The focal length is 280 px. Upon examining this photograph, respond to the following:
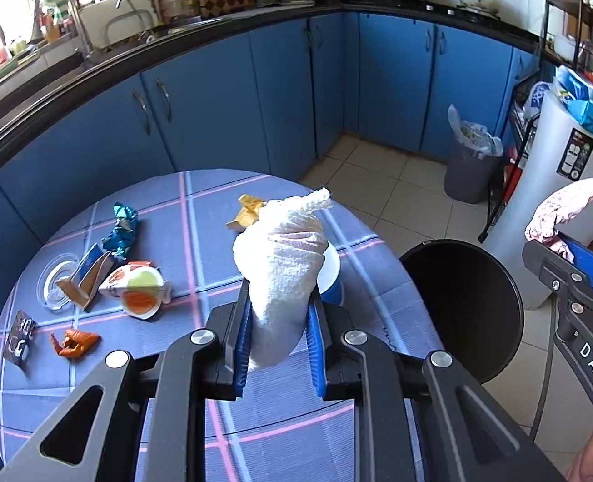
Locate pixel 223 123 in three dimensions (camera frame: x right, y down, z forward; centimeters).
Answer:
(-20.6, -33.4, 73.2)

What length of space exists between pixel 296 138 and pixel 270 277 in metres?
1.119

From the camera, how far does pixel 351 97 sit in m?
1.356

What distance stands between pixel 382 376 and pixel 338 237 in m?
0.253

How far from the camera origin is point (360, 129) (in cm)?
148.3

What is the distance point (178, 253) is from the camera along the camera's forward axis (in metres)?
0.311

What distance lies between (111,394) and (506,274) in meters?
0.454

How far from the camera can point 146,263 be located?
0.856 ft

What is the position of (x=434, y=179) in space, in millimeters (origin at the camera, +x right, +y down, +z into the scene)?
(712, -299, 1289)

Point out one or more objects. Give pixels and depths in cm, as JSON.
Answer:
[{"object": "grey lined bin", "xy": [469, 168], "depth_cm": 103.5}, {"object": "orange scrap", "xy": [74, 343], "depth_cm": 22.2}, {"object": "blue cabinets", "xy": [208, 109], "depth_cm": 66.1}, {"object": "teal foil", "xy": [122, 229], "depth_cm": 30.0}, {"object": "round table", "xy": [281, 418], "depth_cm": 19.7}, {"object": "orange-and-white packet", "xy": [137, 293], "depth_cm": 24.7}]

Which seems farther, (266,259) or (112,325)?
(112,325)

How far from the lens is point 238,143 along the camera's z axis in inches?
32.59

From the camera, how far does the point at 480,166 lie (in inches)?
38.91

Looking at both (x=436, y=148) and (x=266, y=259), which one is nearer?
(x=266, y=259)

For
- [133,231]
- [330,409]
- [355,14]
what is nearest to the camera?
[330,409]

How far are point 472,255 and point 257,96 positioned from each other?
0.762 metres

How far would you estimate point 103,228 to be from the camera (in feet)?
1.130

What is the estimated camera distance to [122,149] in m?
0.495
